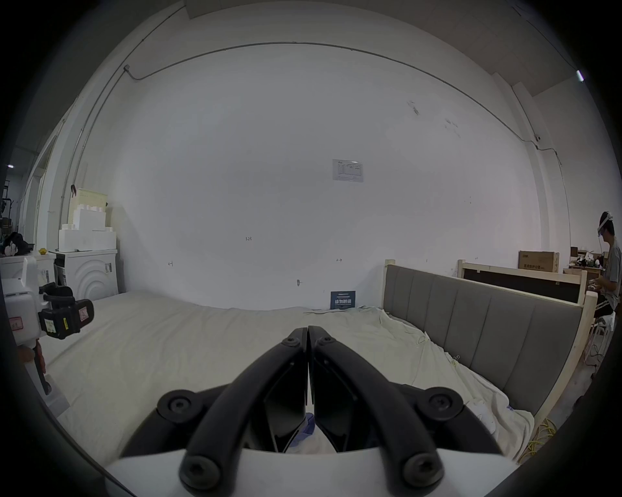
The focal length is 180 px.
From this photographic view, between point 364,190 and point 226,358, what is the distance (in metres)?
1.268

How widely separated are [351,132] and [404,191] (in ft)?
2.000

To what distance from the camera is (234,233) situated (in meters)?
1.162

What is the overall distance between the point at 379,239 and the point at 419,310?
624 mm

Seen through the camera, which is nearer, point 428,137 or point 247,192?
point 247,192

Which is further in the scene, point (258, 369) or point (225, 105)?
point (225, 105)

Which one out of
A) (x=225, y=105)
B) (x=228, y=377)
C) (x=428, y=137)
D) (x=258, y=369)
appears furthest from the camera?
(x=428, y=137)

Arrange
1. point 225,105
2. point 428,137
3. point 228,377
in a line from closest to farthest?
point 228,377 < point 225,105 < point 428,137

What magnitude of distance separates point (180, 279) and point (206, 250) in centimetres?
32.4

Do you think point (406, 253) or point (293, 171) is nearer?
point (293, 171)

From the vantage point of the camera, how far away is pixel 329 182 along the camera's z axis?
1210 mm

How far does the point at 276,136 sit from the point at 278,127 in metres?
0.084

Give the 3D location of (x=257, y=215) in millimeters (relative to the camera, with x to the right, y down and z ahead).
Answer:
(-358, -225, 1173)

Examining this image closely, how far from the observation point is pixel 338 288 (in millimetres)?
1229

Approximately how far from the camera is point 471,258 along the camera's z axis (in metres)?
1.331

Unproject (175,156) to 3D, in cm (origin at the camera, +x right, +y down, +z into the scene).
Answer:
(-109.9, -74.4, 109.3)

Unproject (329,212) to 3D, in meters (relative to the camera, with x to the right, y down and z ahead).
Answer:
(0.122, -0.248, 1.215)

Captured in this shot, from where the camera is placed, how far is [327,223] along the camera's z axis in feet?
3.987

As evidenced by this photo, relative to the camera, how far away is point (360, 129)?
1.215 meters

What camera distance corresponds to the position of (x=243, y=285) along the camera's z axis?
117.0 cm

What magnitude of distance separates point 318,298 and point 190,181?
126.6 centimetres

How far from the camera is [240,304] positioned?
1.167 m

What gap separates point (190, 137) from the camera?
3.602 feet
